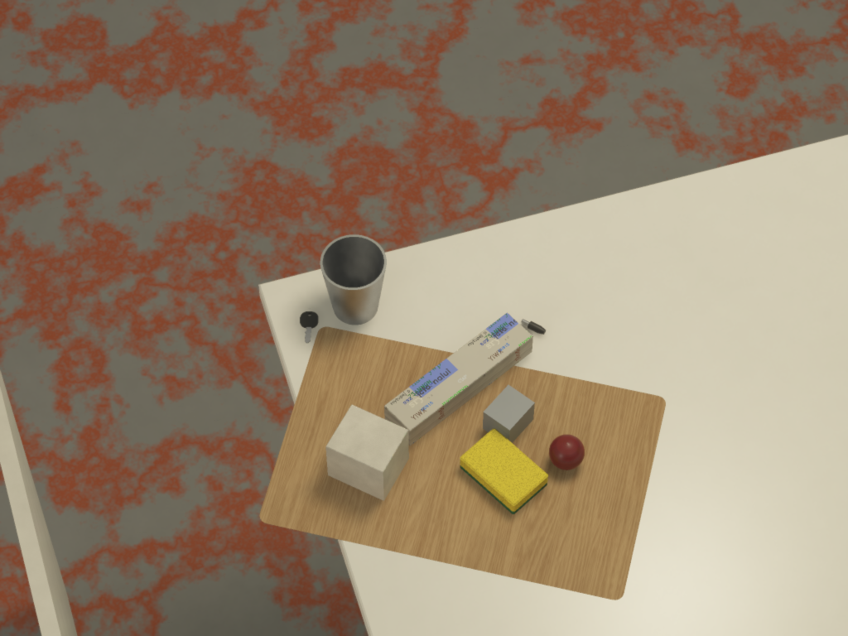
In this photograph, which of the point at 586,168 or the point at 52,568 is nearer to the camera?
the point at 52,568

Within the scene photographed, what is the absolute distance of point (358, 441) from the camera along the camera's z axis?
2.76 metres

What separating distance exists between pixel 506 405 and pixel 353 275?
10.63 inches

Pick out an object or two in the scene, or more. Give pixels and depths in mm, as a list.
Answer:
- key [309, 323]: 2925 mm

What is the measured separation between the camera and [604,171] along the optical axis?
3920 mm

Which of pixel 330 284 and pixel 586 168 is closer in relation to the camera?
pixel 330 284

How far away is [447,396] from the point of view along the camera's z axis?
9.281 feet

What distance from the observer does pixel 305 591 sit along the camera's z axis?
3511 mm

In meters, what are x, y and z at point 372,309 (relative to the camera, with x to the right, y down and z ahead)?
(-0.064, -0.011, 2.906)

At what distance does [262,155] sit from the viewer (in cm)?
394.0

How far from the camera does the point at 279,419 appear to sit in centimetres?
366.8

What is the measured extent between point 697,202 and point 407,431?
533 mm

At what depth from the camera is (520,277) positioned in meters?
2.96

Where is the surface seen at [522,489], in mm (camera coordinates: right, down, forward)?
(116, 202, 2776)

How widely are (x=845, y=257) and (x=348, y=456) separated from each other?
2.307ft

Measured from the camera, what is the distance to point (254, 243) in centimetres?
384.5

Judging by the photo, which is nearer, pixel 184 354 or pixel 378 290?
pixel 378 290

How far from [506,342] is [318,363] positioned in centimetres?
23.3
